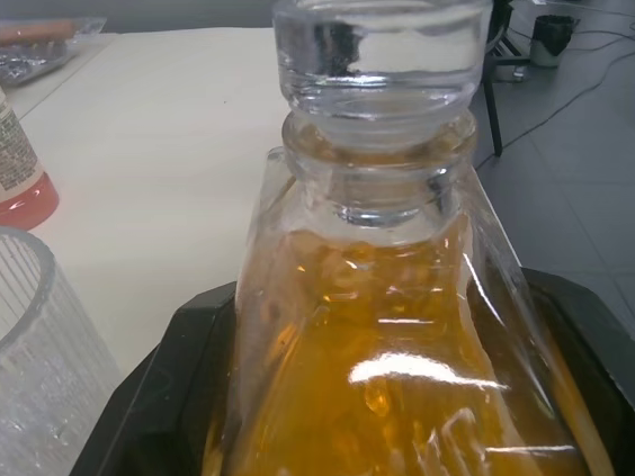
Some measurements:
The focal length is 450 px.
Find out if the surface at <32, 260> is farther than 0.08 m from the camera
Yes
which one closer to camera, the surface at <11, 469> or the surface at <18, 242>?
surface at <11, 469>
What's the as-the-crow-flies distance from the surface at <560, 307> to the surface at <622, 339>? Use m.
0.010
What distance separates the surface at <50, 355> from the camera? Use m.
0.109
